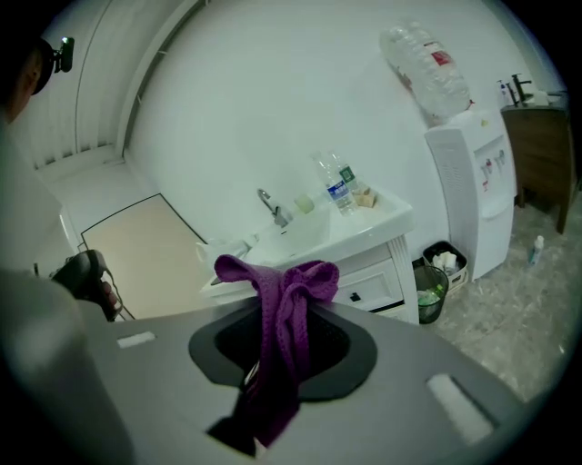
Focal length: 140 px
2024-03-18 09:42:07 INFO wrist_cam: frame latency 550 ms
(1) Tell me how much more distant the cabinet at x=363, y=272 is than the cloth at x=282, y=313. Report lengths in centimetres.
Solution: 31.4 cm
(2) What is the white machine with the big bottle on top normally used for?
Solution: Dispensing drinking water
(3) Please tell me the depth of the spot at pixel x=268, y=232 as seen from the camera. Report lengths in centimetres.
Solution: 91.3 cm
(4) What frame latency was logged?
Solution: 550 ms
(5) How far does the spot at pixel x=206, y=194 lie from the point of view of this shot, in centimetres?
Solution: 96.0 cm
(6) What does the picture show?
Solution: A gripper holds a fabric item in a white-walled room with a sink, a water dispenser and bins.
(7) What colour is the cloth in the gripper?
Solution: Purple
